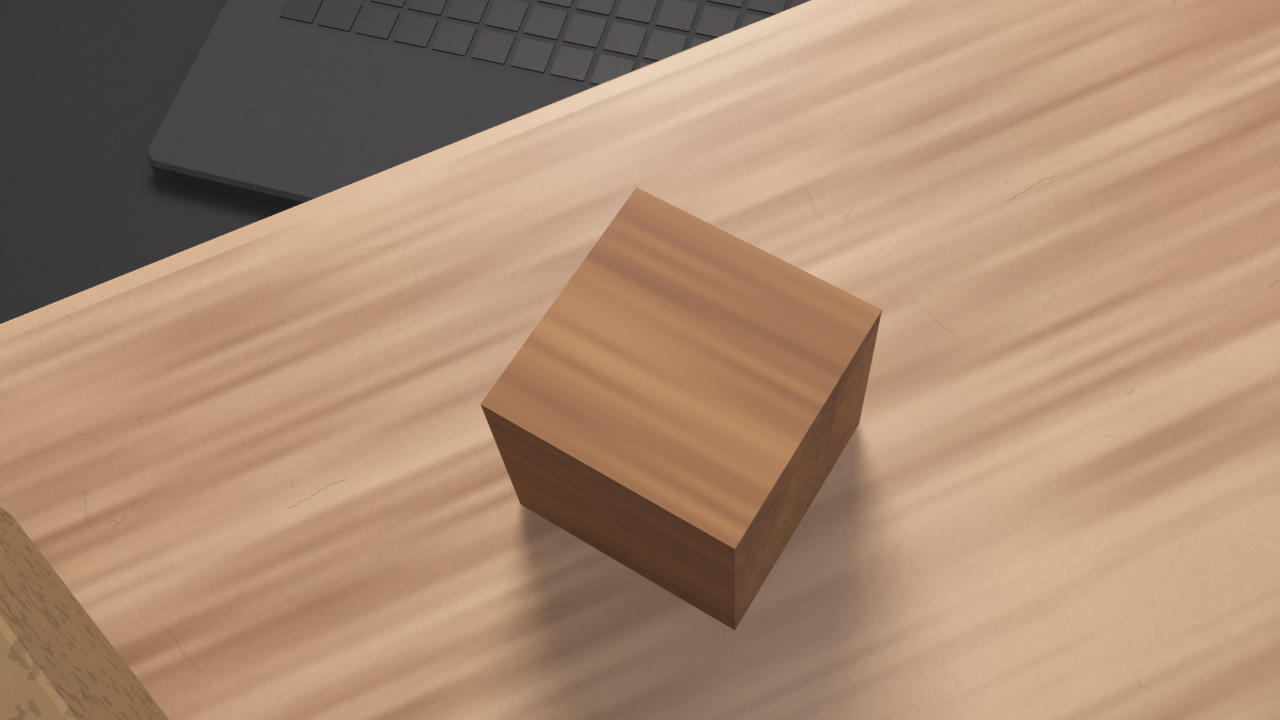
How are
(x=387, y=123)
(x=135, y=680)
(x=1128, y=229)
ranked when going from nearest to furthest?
(x=135, y=680) → (x=1128, y=229) → (x=387, y=123)

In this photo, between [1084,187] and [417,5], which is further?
[417,5]

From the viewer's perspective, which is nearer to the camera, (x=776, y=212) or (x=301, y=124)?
(x=776, y=212)

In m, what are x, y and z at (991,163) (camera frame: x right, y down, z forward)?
(0.063, -0.035, 0.252)

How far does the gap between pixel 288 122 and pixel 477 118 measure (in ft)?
0.280

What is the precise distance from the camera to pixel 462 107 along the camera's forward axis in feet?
2.067

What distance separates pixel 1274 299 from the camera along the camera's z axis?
237mm

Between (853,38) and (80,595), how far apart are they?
168 mm

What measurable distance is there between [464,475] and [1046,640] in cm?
9.5

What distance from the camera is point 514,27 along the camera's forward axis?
0.646 metres

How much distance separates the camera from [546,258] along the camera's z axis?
9.82 inches

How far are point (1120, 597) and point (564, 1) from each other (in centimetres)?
49.1

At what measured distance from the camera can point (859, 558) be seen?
0.222 m

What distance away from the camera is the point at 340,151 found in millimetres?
624

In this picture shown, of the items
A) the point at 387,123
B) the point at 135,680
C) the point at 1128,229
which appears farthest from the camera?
the point at 387,123

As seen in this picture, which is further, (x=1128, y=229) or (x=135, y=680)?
(x=1128, y=229)

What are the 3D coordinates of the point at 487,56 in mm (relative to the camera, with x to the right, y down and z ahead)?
(-69, -137, 640)

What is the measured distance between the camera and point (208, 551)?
0.229m

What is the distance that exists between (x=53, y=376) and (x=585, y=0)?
0.446 m

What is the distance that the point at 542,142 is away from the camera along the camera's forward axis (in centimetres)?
26.0

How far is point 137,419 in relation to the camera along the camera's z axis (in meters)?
0.241

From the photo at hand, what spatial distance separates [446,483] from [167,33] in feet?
1.694

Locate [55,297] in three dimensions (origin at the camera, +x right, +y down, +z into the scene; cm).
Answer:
(-25.5, -2.7, 61.7)
